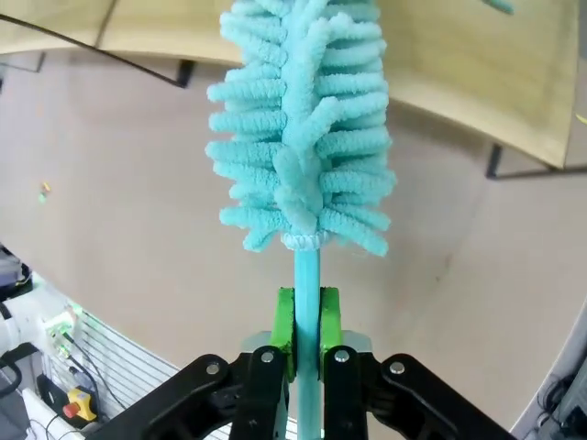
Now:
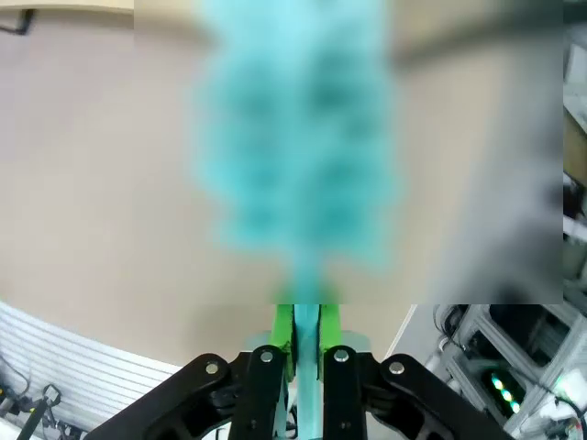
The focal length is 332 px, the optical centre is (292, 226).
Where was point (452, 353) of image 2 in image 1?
[549, 429]
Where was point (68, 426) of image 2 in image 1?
out of view
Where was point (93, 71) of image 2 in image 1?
hidden
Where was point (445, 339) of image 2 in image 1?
[545, 416]
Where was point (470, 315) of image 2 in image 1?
[573, 391]
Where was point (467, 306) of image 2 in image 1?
[570, 382]
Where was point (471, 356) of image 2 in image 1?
[568, 433]
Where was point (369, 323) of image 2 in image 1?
[504, 395]
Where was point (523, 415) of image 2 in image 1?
out of view
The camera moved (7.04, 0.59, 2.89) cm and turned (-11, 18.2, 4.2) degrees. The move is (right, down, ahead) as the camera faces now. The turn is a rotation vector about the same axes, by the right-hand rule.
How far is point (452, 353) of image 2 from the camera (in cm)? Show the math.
Match in image 1: (549, 429)
Lens distortion: too large to triangulate
Depth by eye: about 139.9 cm
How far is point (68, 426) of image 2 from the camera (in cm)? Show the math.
Match in image 1: out of view, so can't triangulate
Depth by eye: about 63.7 cm
